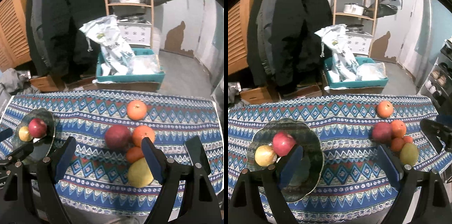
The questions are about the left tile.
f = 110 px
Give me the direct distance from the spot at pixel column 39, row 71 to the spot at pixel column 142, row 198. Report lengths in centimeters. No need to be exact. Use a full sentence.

The actual distance between the spot at pixel column 39, row 71 and the spot at pixel column 142, row 198 is close to 88 cm.

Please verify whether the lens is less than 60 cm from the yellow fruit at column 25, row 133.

Yes

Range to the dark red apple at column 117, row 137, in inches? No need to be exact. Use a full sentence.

Relative to the camera, the dark red apple at column 117, row 137 sits at a depth of 10 in.

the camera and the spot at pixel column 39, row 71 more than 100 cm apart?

No

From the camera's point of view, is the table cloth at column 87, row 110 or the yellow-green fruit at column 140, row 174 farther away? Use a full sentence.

Of the pair the yellow-green fruit at column 140, row 174 and the table cloth at column 87, row 110, the one farther out is the table cloth.

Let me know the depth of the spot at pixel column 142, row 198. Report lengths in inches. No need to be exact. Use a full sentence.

The camera is separated from the spot at pixel column 142, row 198 by 8 in.

